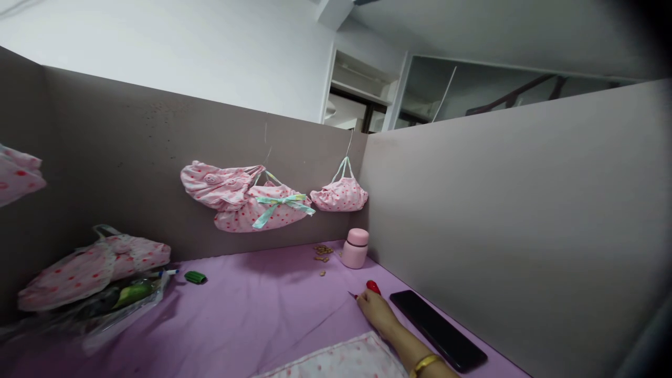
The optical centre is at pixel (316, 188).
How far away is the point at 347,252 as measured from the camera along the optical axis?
21.56 inches

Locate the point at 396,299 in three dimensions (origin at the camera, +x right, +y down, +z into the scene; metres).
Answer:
(0.208, 0.383, 0.425)

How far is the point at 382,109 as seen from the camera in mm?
2817

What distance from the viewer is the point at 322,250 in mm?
637

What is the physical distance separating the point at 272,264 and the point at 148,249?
1.064 feet

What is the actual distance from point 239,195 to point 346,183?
33.7 cm

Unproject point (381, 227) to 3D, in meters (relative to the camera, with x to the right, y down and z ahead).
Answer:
(0.243, 0.192, 0.612)

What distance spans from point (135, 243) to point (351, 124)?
5697mm

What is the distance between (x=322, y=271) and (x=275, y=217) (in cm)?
28.7

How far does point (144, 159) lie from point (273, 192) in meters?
0.34

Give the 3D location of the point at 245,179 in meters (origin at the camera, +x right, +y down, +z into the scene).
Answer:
(-0.188, -0.033, 0.436)

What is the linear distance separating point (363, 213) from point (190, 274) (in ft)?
1.97

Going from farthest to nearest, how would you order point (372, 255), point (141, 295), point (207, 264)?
point (372, 255)
point (207, 264)
point (141, 295)

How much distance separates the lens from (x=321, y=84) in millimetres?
1888

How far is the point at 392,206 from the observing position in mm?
588

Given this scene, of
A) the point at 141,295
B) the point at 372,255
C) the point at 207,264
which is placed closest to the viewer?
the point at 141,295

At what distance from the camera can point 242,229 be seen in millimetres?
422

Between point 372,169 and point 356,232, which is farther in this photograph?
point 372,169

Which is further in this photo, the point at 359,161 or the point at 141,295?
the point at 359,161

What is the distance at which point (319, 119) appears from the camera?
2.14 metres

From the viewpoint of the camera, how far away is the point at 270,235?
60.7 centimetres

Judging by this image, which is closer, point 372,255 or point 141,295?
point 141,295

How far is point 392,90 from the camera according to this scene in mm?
2660
